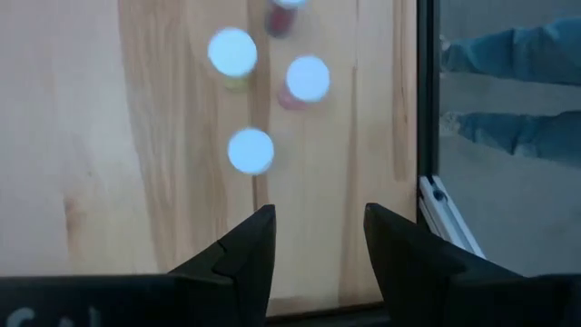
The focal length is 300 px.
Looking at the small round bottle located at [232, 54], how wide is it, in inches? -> My estimate is 1.0 in.
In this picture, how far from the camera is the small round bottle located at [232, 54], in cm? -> It's 16.1 cm away.
